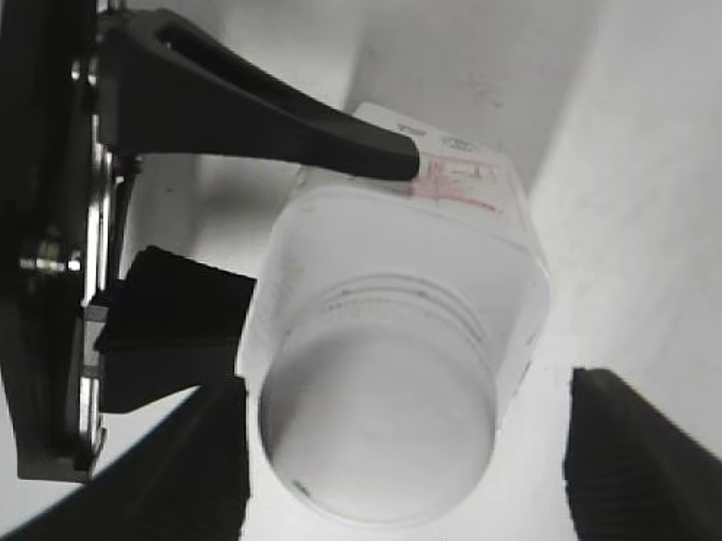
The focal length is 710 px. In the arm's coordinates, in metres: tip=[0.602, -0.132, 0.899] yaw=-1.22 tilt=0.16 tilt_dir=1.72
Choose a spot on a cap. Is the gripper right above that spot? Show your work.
Cap: at (379, 434)
Spot straight below the gripper: (408, 424)
Gap right in the picture ≈ -0.004 m
Gap up in the picture ≈ 0.000 m
Picture right, in the arm's axes = (cos(yaw), sin(yaw)) = (cos(-1.22), sin(-1.22)) = (0.344, -0.939)
Picture up, in the arm's axes = (-sin(yaw), cos(yaw)) = (0.939, 0.344)
Move = gap right × picture right + gap up × picture up = -0.004 × (0.344, -0.939) + 0.000 × (0.939, 0.344) = (-0.001, 0.004) m
Goal = tip + move = (0.602, -0.132) + (-0.001, 0.004) = (0.601, -0.128) m
Length of the move = √((-0.001)² + 0.004²) = 0.004 m
Lined up (within 0.02 m)? 0.004 < 0.02, so yes
